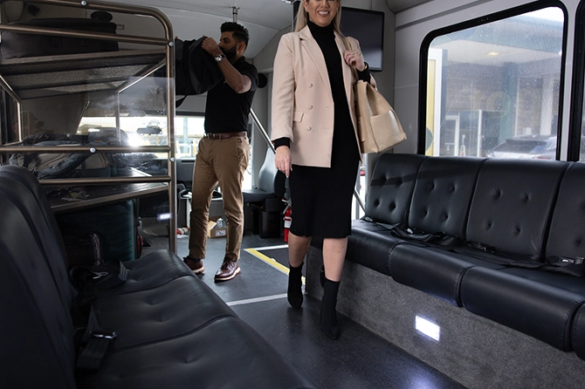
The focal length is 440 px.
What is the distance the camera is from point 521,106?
2.99 m

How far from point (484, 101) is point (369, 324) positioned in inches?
74.1

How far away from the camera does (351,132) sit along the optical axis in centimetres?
234

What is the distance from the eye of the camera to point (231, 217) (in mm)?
3452

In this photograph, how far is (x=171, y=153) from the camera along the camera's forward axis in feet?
7.82

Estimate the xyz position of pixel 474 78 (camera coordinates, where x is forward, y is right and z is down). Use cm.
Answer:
(333, 137, -87)

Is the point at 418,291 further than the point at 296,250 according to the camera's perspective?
No

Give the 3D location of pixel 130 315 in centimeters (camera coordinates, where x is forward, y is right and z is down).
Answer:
(152, -57, 42)

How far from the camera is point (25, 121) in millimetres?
2369

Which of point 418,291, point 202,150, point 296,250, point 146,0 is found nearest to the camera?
point 418,291

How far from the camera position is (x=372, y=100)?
2.33 m

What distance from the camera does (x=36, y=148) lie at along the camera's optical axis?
207cm

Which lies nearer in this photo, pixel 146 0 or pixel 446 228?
pixel 446 228

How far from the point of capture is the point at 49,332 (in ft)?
2.34

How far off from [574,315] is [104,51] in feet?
7.55

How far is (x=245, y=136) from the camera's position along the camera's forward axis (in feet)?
11.0

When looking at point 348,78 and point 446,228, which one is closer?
point 348,78

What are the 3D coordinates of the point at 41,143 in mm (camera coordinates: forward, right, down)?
(2210, -1297, -264)

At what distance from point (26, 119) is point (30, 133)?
0.17m

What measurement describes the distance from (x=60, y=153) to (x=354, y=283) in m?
1.78

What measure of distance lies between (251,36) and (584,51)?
386 cm

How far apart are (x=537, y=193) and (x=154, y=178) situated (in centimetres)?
202

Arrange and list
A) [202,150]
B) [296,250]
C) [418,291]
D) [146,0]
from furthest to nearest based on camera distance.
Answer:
[146,0], [202,150], [296,250], [418,291]
